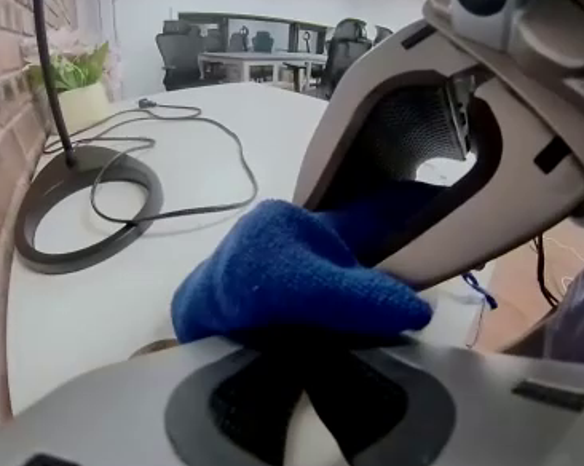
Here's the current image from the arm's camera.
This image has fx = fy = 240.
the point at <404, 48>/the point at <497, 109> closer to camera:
the point at <497, 109>
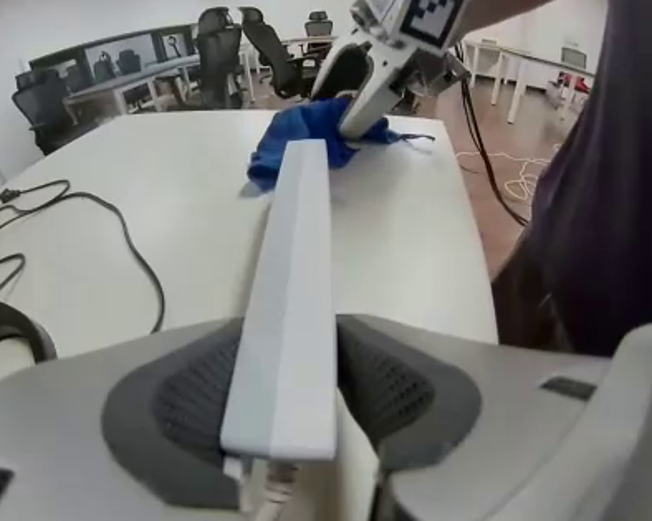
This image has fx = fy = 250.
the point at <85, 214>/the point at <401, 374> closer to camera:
the point at <401, 374>
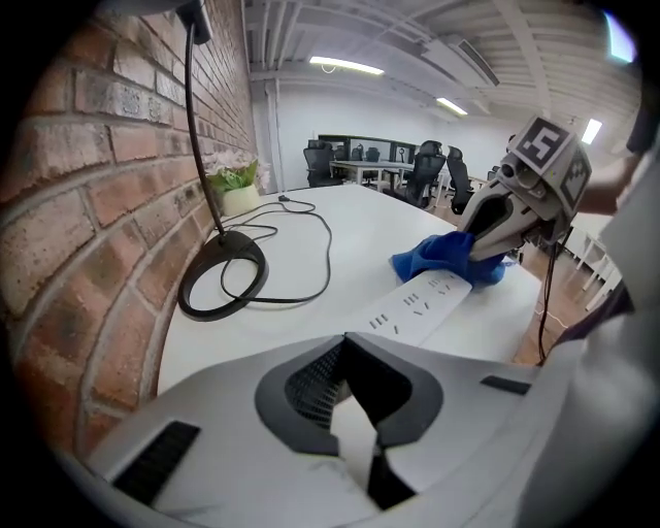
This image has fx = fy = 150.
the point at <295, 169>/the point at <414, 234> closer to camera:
the point at <414, 234>
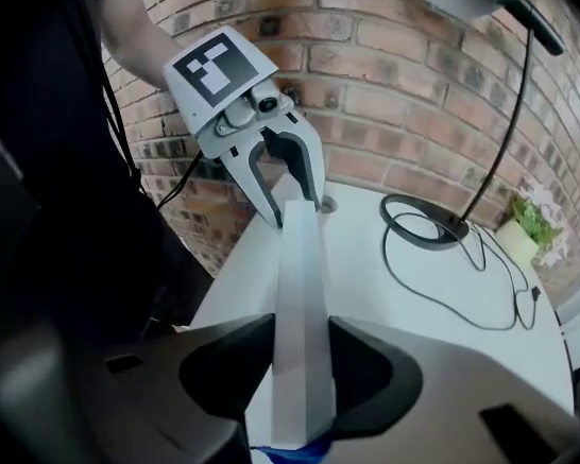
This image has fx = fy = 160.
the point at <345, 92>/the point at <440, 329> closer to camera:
the point at <440, 329>
